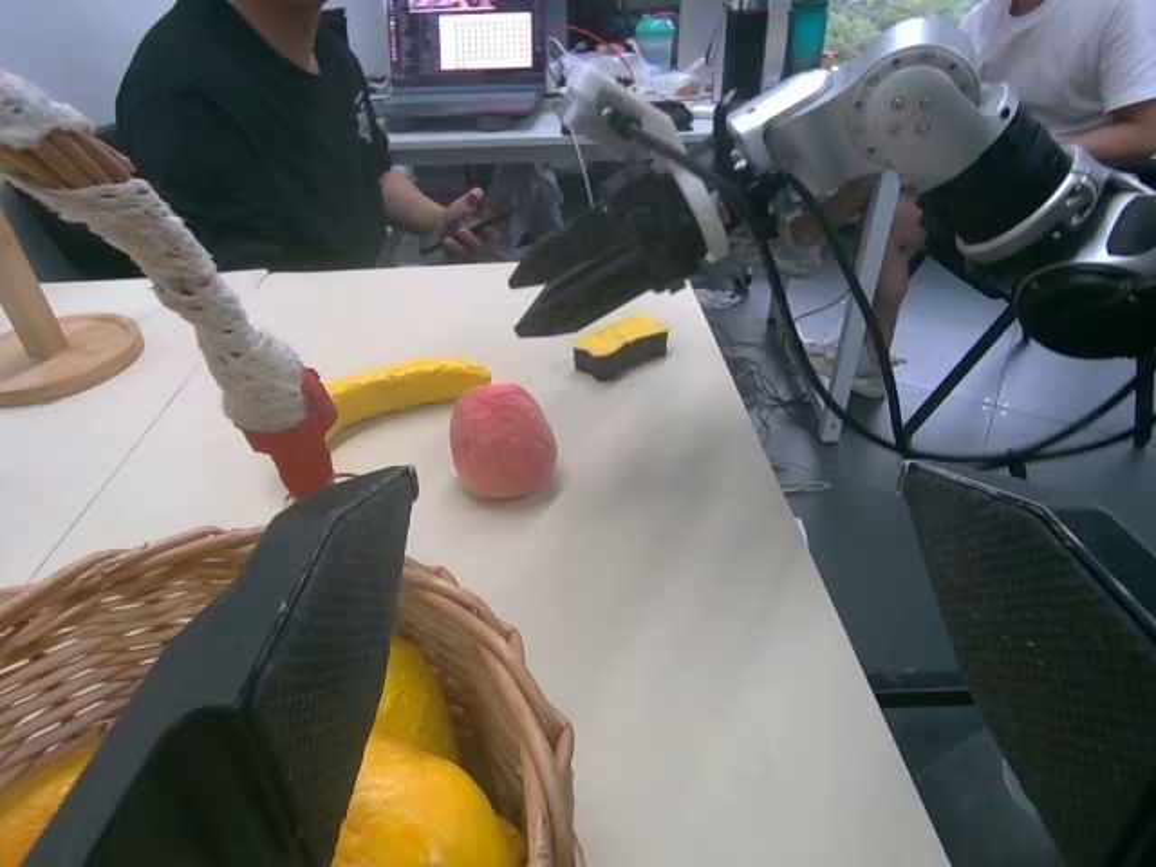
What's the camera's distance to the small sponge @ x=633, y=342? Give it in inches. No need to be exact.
Approximately 21 in.
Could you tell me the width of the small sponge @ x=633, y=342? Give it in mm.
The small sponge @ x=633, y=342: about 35 mm.
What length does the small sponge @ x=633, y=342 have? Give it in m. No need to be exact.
0.07 m, roughly.
